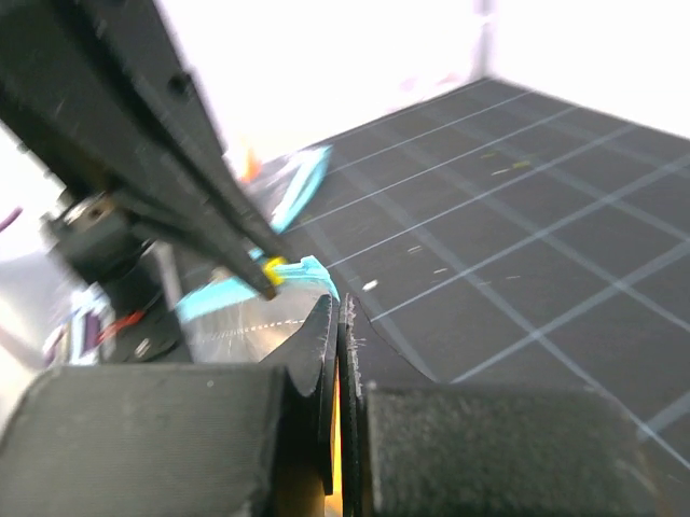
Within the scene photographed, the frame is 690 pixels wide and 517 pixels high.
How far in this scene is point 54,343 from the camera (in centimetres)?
49.8

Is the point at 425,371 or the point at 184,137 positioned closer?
the point at 425,371

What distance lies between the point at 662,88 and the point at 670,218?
25.1 centimetres

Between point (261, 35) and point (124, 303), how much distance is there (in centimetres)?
47.8

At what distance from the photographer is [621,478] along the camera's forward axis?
0.030 metres

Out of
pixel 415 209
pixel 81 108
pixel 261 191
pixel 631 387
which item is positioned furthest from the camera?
pixel 261 191

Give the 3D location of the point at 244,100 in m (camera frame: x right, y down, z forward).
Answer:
(-0.176, -0.271, 0.724)

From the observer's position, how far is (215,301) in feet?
0.593

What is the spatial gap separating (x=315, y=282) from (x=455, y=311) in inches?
11.51

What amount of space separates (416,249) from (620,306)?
21.6 centimetres

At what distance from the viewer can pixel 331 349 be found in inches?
3.90

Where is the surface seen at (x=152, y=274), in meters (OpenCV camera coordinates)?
(-0.252, 0.021, 0.547)

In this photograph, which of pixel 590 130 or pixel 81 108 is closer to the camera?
pixel 81 108

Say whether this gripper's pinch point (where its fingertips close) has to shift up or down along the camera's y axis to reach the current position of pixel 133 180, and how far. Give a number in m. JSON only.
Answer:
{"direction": "up", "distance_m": 0.044}

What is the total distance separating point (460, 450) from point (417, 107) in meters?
0.858

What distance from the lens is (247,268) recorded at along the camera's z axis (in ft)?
0.528

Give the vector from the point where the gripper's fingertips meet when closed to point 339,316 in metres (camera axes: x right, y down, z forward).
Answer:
(0.001, -0.001, -0.026)

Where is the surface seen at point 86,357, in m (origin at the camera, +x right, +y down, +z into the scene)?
(-0.290, 0.111, 0.466)

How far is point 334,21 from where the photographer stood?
2.363ft

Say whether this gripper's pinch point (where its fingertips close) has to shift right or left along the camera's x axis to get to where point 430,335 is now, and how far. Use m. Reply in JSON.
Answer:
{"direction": "right", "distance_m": 0.085}

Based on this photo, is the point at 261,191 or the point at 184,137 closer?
the point at 184,137

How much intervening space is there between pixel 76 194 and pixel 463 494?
20.9 cm

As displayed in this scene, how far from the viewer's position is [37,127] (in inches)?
5.47

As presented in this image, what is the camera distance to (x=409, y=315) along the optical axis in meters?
0.437

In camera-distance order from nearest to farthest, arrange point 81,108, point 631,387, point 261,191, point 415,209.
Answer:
point 81,108
point 631,387
point 415,209
point 261,191

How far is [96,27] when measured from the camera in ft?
0.423

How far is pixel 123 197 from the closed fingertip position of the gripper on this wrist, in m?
0.094
